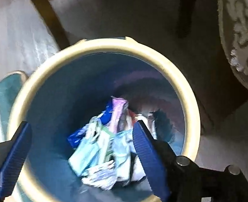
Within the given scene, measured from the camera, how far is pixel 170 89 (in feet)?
0.86

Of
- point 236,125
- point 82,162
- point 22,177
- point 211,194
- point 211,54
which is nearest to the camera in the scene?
point 211,194

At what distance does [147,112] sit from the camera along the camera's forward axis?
15.08 inches

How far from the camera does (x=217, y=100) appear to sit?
1.620 feet

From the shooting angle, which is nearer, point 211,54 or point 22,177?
point 22,177

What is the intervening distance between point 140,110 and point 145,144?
289mm

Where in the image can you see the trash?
(106, 154)

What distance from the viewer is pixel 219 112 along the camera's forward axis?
1.580ft

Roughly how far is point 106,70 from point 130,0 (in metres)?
0.49

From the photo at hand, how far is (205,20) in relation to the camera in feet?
1.96

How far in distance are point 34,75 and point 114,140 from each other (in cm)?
18.3

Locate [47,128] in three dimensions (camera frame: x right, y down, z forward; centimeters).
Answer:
(-13.4, 5.1, 31.3)

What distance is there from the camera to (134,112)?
399 mm

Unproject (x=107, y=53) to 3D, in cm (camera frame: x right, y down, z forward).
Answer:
(-2.5, -7.3, 28.0)

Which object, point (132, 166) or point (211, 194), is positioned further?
point (132, 166)

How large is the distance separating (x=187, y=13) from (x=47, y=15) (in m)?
0.39

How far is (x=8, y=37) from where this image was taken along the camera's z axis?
671 mm

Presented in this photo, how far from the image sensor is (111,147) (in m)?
0.34
